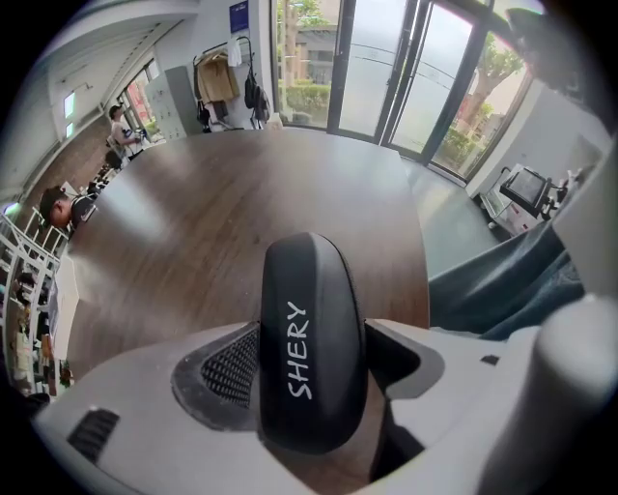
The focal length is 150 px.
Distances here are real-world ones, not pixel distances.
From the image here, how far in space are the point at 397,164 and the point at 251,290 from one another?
39.5cm

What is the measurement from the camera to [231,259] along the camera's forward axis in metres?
0.153

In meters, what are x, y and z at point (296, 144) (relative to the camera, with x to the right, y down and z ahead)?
(-0.036, -0.250, 0.303)

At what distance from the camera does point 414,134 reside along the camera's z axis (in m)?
1.573

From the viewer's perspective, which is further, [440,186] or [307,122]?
[307,122]

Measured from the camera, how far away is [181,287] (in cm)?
13.1

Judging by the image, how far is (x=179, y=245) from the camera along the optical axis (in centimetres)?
15.7

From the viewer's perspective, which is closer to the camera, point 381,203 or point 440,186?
point 381,203

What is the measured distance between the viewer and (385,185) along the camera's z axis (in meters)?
0.245

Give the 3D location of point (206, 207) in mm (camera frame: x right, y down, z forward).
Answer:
(-162, -65, 191)

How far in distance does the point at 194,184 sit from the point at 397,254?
1.186ft

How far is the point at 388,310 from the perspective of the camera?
0.140 metres

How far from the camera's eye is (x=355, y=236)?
18.2cm

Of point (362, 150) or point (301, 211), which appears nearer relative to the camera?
point (301, 211)

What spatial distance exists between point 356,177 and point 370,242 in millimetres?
141

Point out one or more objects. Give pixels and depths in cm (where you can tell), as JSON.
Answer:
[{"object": "black case", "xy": [309, 330]}, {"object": "brown table", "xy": [223, 204], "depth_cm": 19.5}]

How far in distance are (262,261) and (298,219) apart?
0.236 ft

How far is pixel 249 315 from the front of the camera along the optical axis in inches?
4.99
